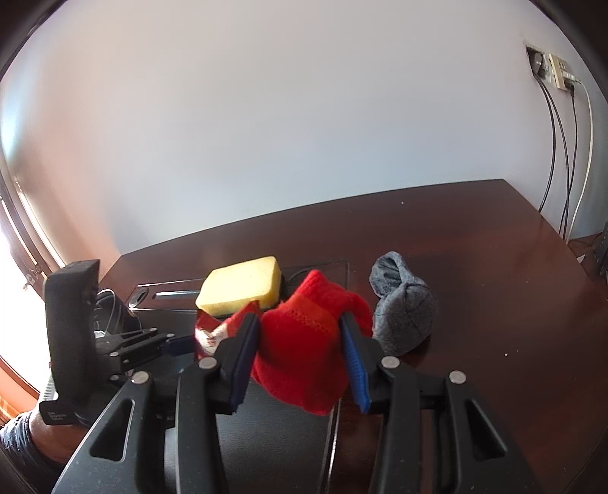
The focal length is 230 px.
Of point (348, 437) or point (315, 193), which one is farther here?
point (315, 193)

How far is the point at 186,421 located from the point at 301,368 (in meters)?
0.062

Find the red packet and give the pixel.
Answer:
(208,334)

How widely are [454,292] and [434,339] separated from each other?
0.058 metres

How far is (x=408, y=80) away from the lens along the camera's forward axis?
25.9cm

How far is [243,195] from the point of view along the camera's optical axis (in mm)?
462

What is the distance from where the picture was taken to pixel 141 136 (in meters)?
0.391

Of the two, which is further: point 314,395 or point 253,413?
point 253,413

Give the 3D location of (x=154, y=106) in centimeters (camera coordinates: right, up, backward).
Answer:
(-28.7, 30.9, -34.4)

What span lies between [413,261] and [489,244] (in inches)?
4.19

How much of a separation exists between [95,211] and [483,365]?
3.142 feet

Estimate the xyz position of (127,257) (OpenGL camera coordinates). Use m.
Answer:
(-0.555, 0.000, -0.637)

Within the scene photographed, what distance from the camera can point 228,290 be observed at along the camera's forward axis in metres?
0.258

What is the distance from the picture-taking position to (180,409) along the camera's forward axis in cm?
5.1

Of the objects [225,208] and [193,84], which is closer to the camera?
[193,84]

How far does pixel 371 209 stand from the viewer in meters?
0.359

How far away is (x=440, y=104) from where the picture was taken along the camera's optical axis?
269mm

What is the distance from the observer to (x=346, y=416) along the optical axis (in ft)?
0.512
